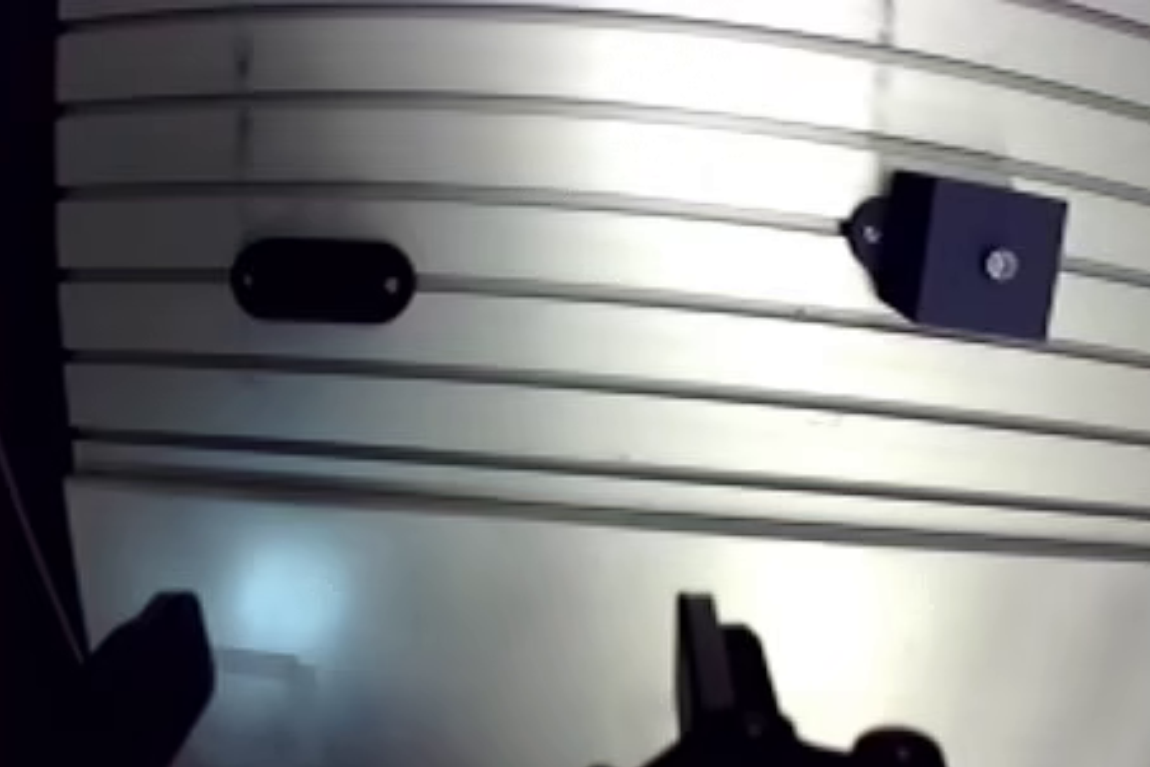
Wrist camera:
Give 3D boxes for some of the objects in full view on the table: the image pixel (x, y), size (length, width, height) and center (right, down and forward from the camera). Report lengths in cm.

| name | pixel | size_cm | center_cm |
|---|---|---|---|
| black box | [960, 255] | [8.4, 7.3, 7.7] | [19.9, -7.3, 47.8] |
| black oval plate | [295, 280] | [10.2, 4.3, 2.3] | [-13.6, -5.7, 51.6] |

